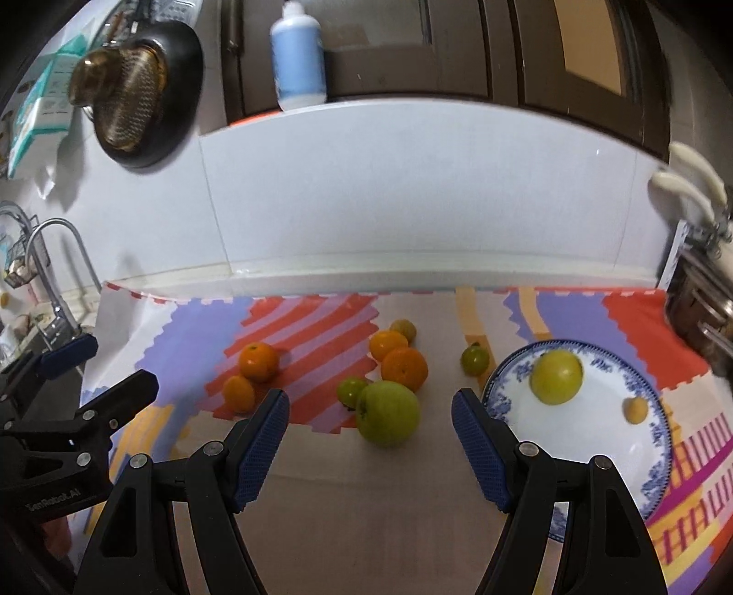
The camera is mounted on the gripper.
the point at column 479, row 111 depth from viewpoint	23 centimeters
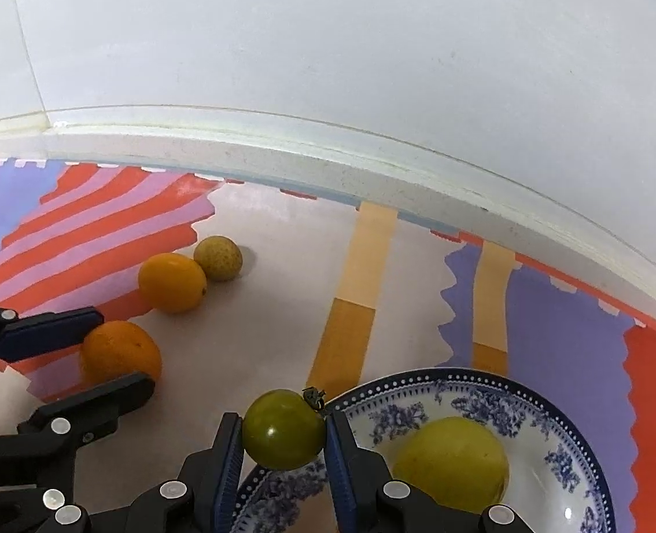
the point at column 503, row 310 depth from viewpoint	21 centimeters
